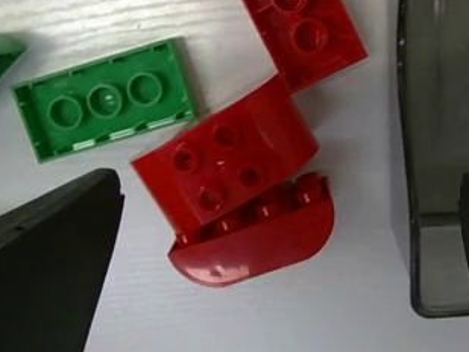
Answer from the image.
Q1. Quick check: is the green brick at (126,94) more than 1.3 cm wide? Return a boolean.
A1. True

Q2. which way would the green brick at (126,94) have to go, left or right, to be in the middle of the frame horizontally?
A2. Right.

